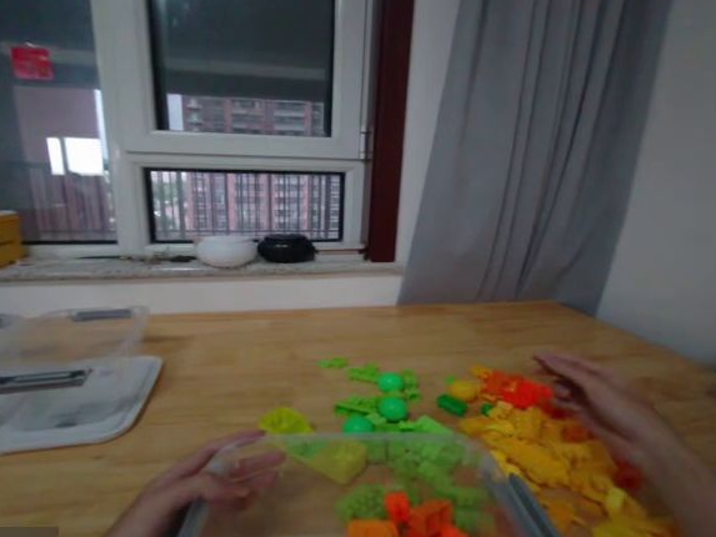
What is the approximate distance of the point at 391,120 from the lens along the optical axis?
892 millimetres

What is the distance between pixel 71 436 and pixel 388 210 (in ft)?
2.546

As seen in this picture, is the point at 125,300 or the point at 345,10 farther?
the point at 345,10

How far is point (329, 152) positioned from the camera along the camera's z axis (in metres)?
1.010

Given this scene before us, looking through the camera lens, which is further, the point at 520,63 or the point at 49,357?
the point at 520,63

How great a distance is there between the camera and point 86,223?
356.8cm

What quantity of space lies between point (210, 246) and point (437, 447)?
0.695m

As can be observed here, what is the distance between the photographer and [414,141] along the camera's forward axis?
0.909 metres

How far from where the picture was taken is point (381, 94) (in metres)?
0.874

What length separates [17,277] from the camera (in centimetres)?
80.4

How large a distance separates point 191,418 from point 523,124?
3.179ft

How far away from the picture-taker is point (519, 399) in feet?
1.948

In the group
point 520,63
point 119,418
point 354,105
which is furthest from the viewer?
point 354,105

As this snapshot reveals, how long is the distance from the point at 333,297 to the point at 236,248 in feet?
0.949

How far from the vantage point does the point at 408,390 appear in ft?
2.094

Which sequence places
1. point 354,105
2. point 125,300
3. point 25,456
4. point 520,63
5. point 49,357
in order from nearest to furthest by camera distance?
1. point 25,456
2. point 49,357
3. point 125,300
4. point 520,63
5. point 354,105

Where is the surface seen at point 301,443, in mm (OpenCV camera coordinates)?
(-67, 271, 494)

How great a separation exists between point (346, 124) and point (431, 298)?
64.1cm

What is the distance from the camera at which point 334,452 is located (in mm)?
483

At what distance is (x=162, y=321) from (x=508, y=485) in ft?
2.474

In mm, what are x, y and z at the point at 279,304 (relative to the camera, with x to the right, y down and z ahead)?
(-190, 113, 973)

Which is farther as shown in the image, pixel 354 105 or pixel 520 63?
pixel 354 105

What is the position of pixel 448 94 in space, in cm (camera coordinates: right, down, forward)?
(20.0, -51.4, 84.8)
